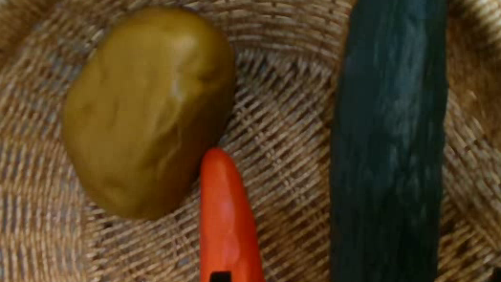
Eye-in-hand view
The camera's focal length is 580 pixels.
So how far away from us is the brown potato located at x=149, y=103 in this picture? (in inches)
9 inches

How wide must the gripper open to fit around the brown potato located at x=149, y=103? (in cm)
6 centimeters

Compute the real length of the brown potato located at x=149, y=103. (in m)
0.09 meters

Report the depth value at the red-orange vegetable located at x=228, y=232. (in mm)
246 millimeters

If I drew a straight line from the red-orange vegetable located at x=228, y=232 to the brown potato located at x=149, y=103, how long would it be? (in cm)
6 centimeters

